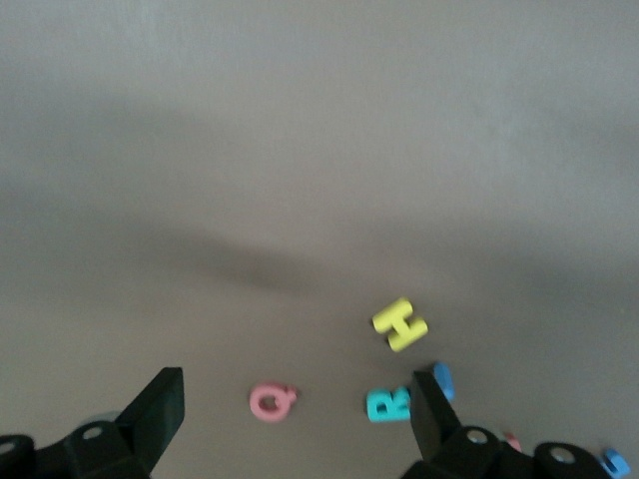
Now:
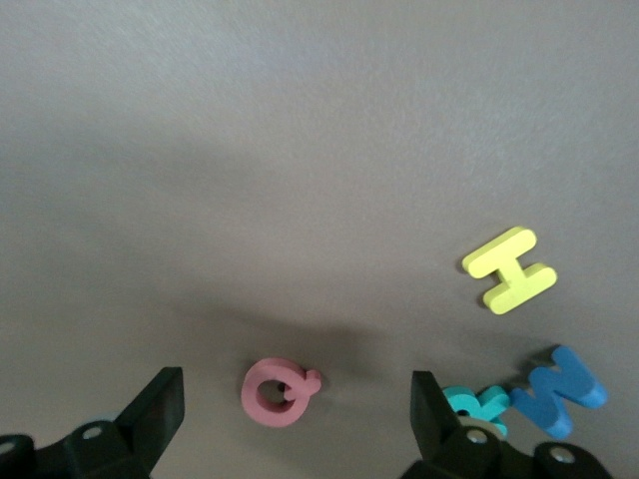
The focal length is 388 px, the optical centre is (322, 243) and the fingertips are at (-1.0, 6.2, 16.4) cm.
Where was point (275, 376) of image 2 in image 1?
[268, 391]
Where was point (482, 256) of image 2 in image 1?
[382, 317]
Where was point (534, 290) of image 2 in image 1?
[414, 337]
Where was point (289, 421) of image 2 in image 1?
[279, 418]
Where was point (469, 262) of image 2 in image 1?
[374, 320]
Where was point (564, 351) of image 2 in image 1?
[439, 366]
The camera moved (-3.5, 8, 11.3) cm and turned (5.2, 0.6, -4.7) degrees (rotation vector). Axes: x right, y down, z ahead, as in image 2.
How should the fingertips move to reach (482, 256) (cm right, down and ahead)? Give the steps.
In image 1: (382, 317)
Lens distortion: small
Corrected for the turn = (382, 317) rotated by (-5.2, -0.6, 4.7) degrees = (371, 359)
Shift in x = 371 − 482 = -111 px
Pixels from centre = 371 − 322 = 49 px
Depth = (focal length × move right − pixels from centre × move ahead) / shift = (388 × (-3.5) − 49 × 11.3) / (-111) = (-1358 − 553.7) / (-111) = -1911.7 / (-111) = 17.2 cm
Right of the camera = (x − centre x) × depth / focal length = (482 − 322) × 17.2 / 388 = 7.1 cm
Down from the camera = (y − centre y) × depth / focal length = (256 − 243) × 17.2 / 388 = 0.6 cm
From the fingertips = (right, down, depth) − fingertips = (7.1, 0.6, 17.2) − (-1.0, 6.2, 16.4) = (8.1, -5.6, 0.8) cm
Would closing now pinch that exact spot? no
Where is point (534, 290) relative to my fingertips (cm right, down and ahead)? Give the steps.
In image 1: (414, 337)
Lens distortion: small
Corrected for the turn = (414, 337) rotated by (-5.2, -0.6, 4.7) degrees = (403, 382)
Shift in x = 403 − 534 = -131 px
Pixels from centre = 403 − 322 = 81 px
Depth = (focal length × move right − pixels from centre × move ahead) / shift = (388 × (-3.5) − 81 × 11.3) / (-131) = (-1358 − 915.3) / (-131) = -2273.3 / (-131) = 17.4 cm
Right of the camera = (x − centre x) × depth / focal length = (534 − 322) × 17.4 / 388 = 9.5 cm
Down from the camera = (y − centre y) × depth / focal length = (290 − 243) × 17.4 / 388 = 2.1 cm
From the fingertips = (right, down, depth) − fingertips = (9.5, 2.1, 17.4) − (-1.0, 6.2, 16.4) = (10.5, -4.1, 1.0) cm
Would closing now pinch that exact spot? no
